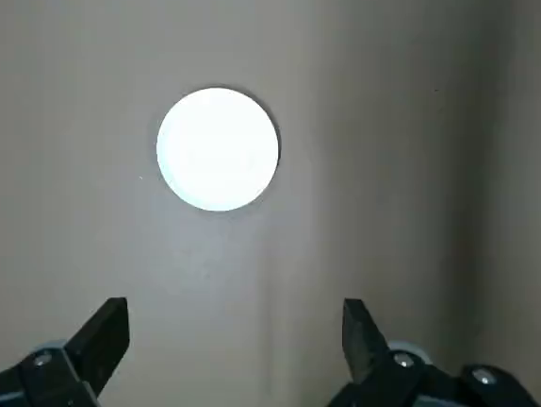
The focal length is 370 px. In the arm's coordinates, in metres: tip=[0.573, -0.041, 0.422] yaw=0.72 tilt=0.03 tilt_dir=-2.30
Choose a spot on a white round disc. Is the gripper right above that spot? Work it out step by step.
White round disc: pixel (216, 138)
Where the gripper would land: (263, 183)
Error right in the picture ≈ -0.073 m
Error up in the picture ≈ 0.070 m
Picture right, in the arm's axes = (cos(yaw), sin(yaw)) = (cos(0.72), sin(0.72)) = (0.752, 0.659)
Picture up, in the arm's axes = (-sin(yaw), cos(yaw)) = (-0.659, 0.752)
Move = error right * picture right + error up * picture up = -0.073 * (0.752, 0.659) + 0.070 * (-0.659, 0.752) = (-0.101, 0.005) m
New position = tip + move = (0.573, -0.041) + (-0.101, 0.005) = (0.472, -0.036) m
Length of the move = sqrt((-0.101)^2 + 0.005^2) = 0.101 m
Lined up (within 0.02 m)? 0.101 >= 0.02, so no
